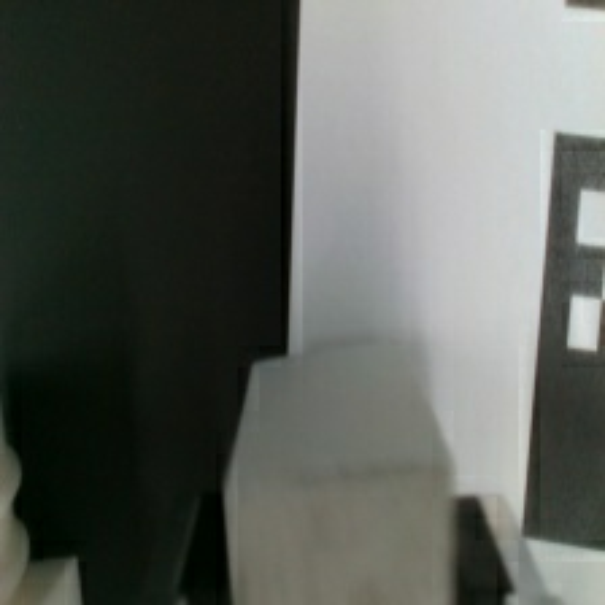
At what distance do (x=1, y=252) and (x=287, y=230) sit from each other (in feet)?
0.226

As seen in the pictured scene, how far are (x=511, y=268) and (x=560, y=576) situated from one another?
4.3 cm

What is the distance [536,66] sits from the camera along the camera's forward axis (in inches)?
3.65

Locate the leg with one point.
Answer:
(338, 482)

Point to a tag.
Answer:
[579,298]

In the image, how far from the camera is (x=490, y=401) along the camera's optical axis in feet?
0.326

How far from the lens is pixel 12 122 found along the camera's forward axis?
100mm

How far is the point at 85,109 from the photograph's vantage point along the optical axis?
9.9 cm

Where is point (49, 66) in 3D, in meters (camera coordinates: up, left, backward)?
(0.030, 0.059, -0.098)

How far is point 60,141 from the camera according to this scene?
100 millimetres

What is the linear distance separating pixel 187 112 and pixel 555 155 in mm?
82

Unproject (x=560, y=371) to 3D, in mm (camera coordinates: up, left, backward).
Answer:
(-9, -58, -98)

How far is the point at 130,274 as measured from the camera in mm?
101

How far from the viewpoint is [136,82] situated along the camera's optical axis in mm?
98

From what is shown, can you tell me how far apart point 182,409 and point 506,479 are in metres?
0.078

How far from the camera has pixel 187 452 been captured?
0.104 metres
